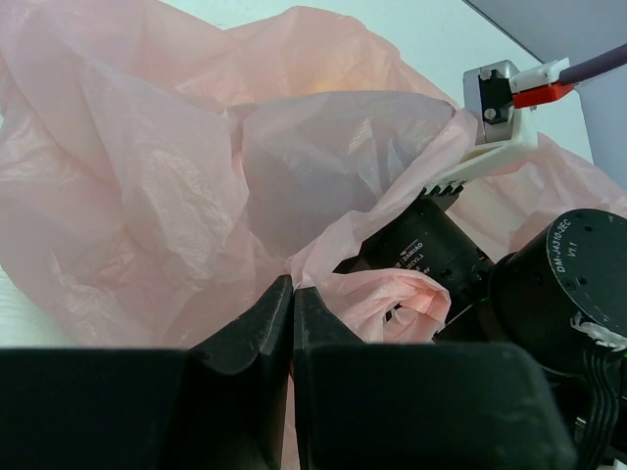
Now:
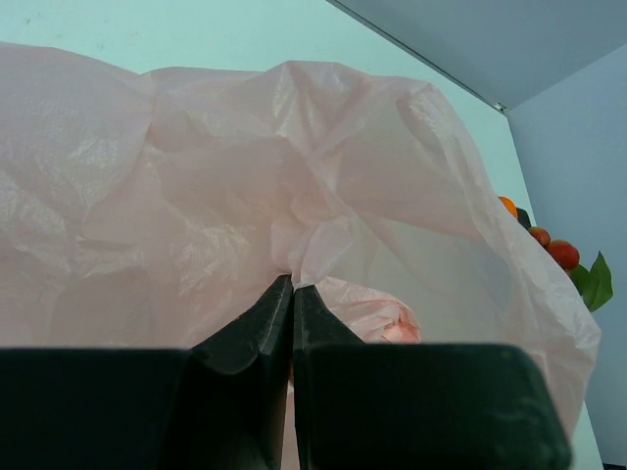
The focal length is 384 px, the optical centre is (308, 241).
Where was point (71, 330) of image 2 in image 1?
[154, 255]
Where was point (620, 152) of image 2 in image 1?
out of view
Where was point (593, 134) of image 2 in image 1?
out of view
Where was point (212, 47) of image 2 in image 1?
out of view
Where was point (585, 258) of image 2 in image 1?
out of view
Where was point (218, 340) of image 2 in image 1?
on the gripper
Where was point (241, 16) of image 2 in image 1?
out of view
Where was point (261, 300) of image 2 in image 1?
on the gripper
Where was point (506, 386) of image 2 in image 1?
on the gripper
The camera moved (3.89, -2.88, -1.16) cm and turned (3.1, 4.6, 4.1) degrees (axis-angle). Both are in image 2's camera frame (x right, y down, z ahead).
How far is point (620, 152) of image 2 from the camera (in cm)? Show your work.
Match in image 1: out of view, so can't triangulate
Estimated depth ≈ 68.3 cm
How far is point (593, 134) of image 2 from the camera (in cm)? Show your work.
Match in image 1: out of view, so can't triangulate
Estimated depth ≈ 72.3 cm
